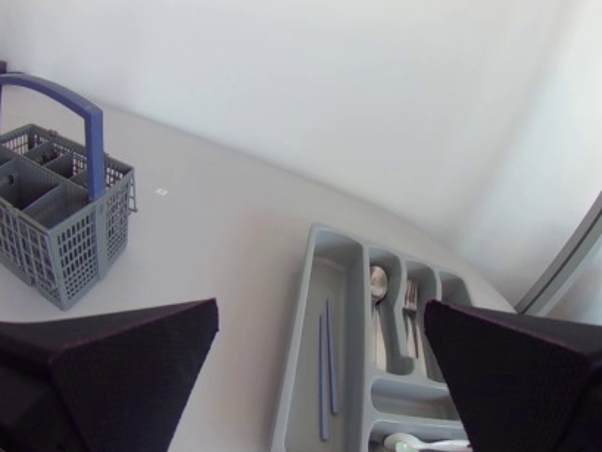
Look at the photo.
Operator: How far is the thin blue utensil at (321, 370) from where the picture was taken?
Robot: 0.36 m
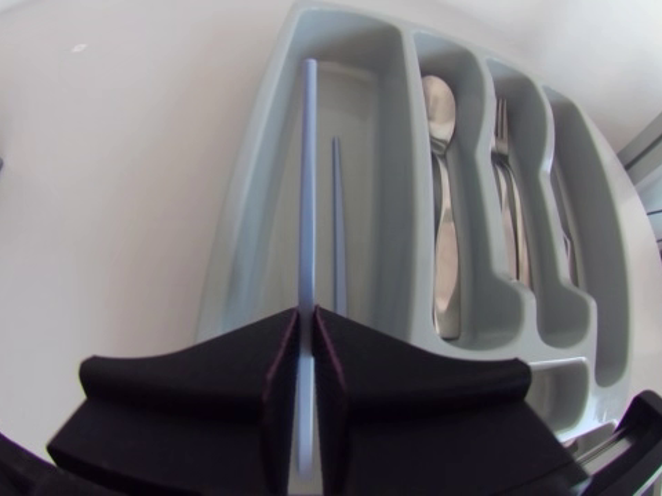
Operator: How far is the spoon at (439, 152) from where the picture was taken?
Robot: 0.21 m
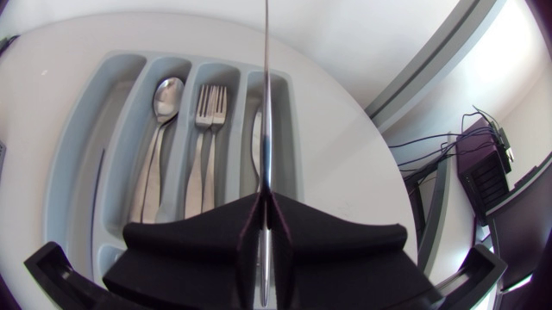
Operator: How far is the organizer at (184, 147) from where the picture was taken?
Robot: 0.20 m
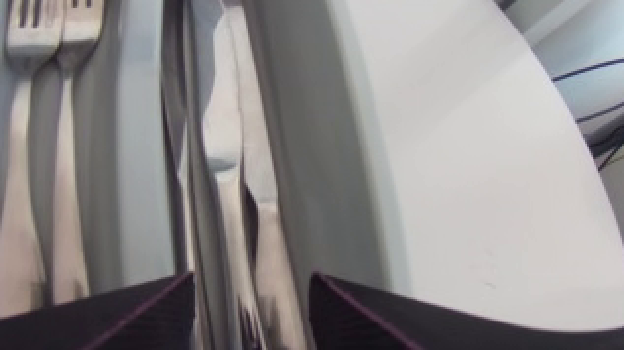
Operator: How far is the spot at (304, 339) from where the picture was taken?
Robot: 0.15 m
